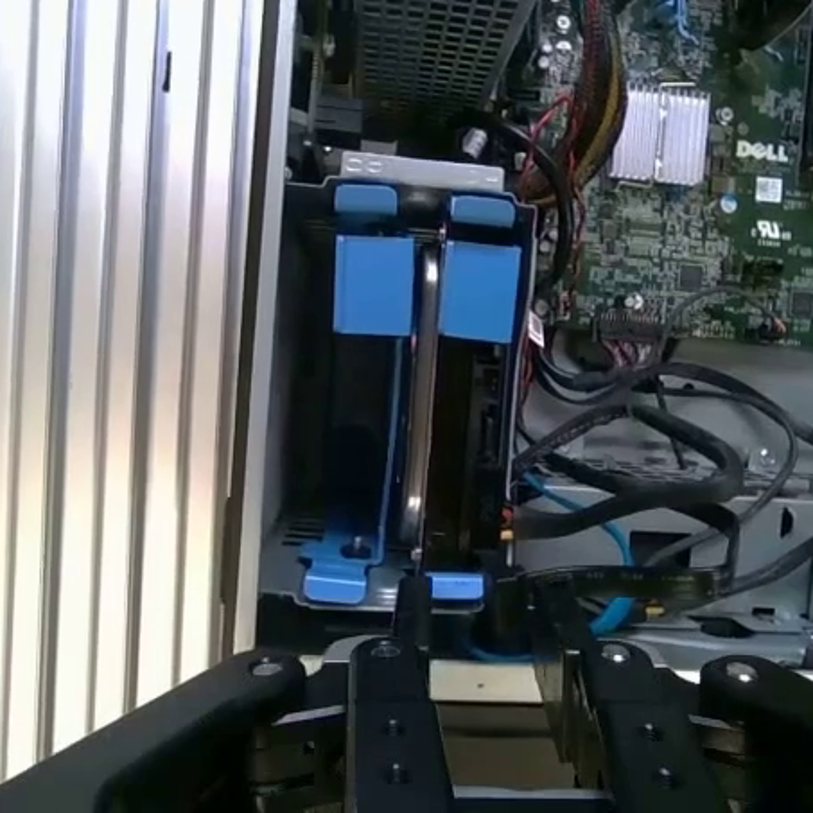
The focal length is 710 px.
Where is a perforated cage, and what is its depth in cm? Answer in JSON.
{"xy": [442, 15], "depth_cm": 21.0}
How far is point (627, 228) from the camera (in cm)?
33.2
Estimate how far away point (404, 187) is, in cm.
19.0
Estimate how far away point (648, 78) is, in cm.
32.9
